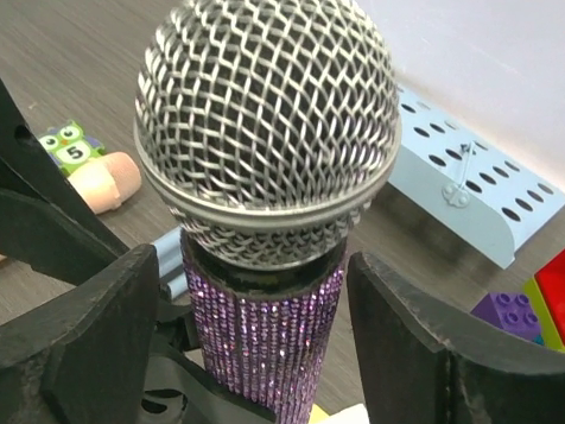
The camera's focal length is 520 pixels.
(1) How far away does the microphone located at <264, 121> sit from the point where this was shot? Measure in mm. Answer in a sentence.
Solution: The microphone located at <264, 121> sits 80 millimetres from the camera.
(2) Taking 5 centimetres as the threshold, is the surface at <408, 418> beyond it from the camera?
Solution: Yes
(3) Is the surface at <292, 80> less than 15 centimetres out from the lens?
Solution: Yes
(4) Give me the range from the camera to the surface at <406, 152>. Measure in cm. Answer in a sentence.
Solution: The distance between the lens and the surface at <406, 152> is 42.9 centimetres.
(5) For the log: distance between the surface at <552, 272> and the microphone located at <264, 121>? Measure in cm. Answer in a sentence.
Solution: The vector from the surface at <552, 272> to the microphone located at <264, 121> has a length of 42.2 centimetres.
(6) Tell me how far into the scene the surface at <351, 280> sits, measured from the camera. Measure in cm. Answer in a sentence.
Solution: The surface at <351, 280> has a depth from the camera of 14.1 centimetres.
